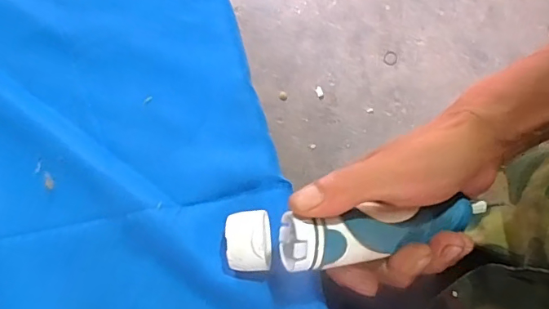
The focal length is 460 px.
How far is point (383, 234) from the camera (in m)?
0.263
